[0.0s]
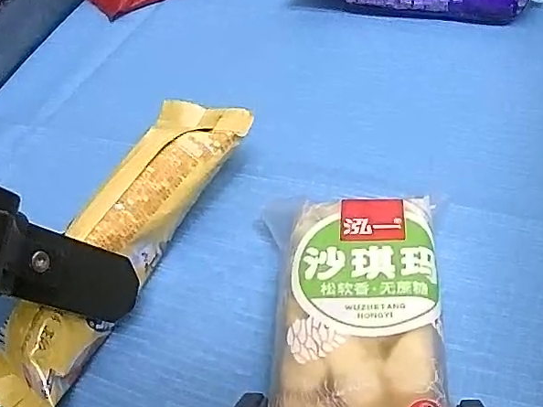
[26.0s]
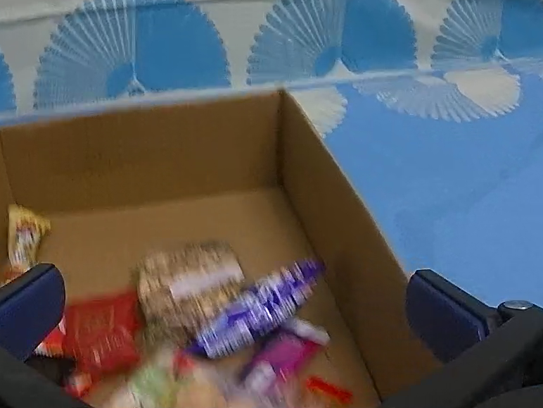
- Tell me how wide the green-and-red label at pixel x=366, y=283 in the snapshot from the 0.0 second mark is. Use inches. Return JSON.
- {"value_in": 1.3}
